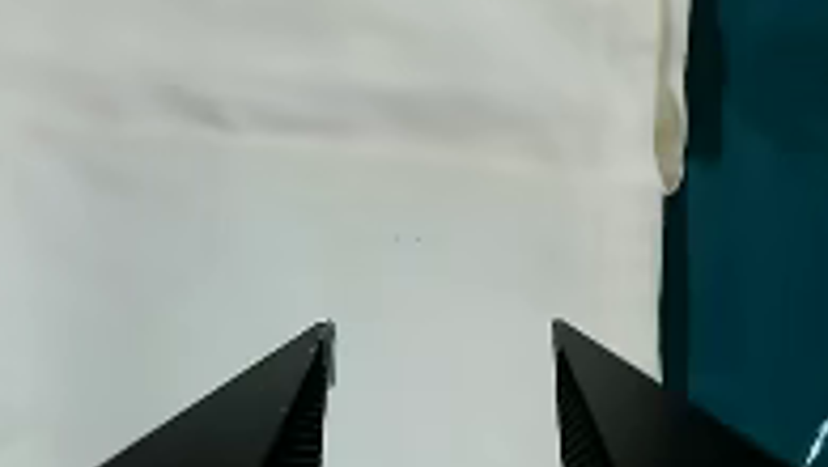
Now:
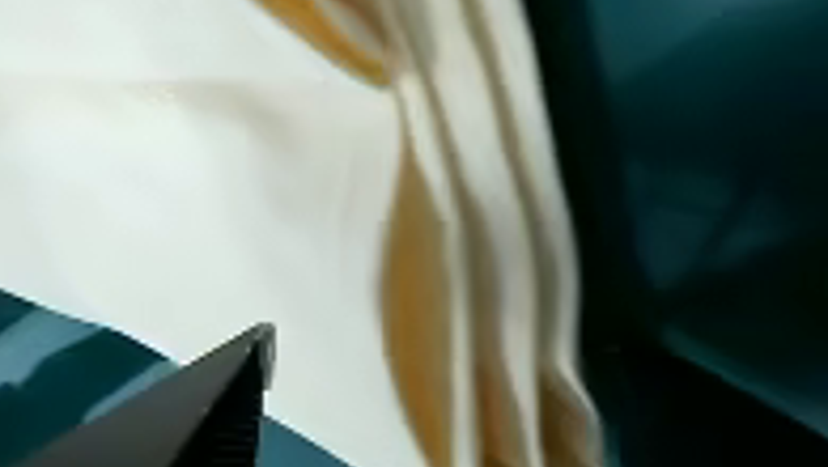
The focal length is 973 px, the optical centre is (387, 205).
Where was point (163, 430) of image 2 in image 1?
on the gripper
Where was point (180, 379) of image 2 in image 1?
on the gripper
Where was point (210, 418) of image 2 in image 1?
on the gripper
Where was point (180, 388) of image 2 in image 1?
on the gripper
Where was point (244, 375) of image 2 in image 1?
on the gripper
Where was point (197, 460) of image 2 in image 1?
on the gripper
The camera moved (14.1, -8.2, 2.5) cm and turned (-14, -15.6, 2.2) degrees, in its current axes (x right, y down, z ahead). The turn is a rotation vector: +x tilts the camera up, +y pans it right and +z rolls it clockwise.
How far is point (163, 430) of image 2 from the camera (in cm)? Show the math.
In image 1: it moves with the camera, so can't triangulate
Depth by eye: about 12.2 cm
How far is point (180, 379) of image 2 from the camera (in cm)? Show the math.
In image 1: it moves with the camera, so can't triangulate
Depth by eye: about 13.9 cm
